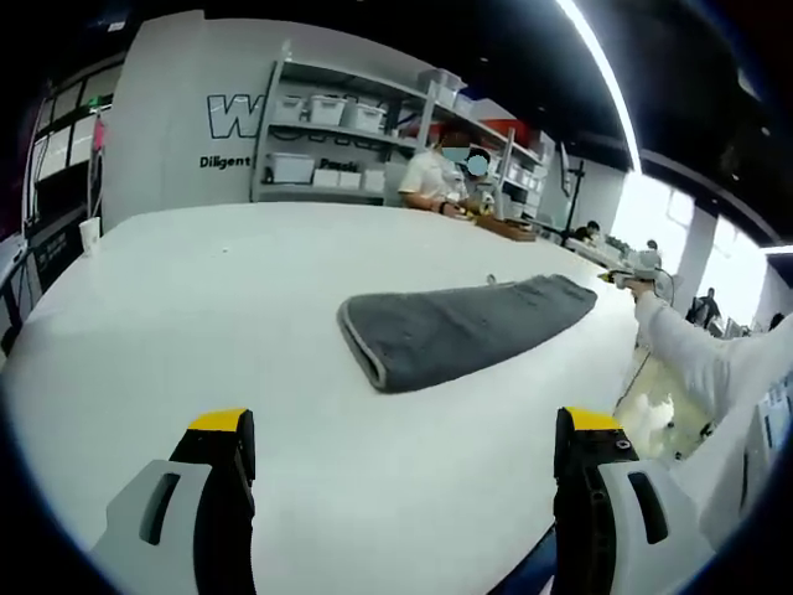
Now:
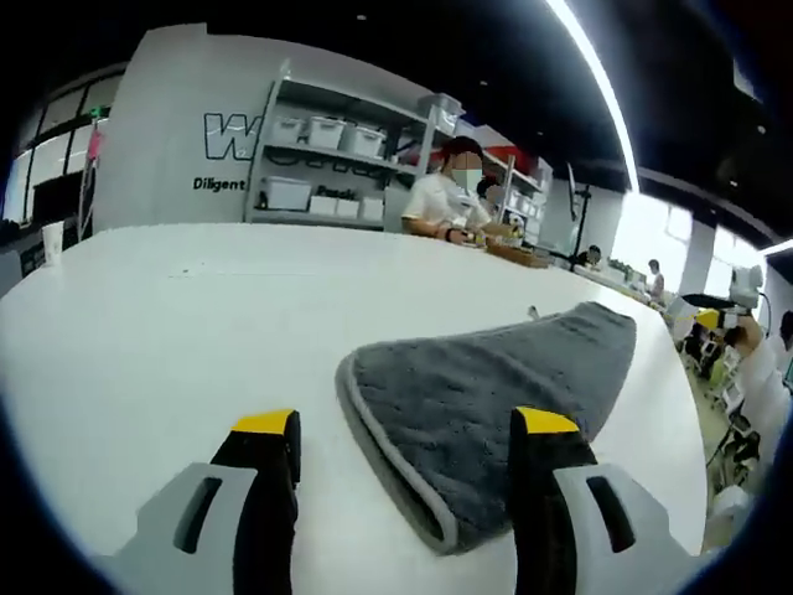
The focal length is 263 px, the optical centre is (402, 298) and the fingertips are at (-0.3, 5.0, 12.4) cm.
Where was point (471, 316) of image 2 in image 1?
[443, 279]
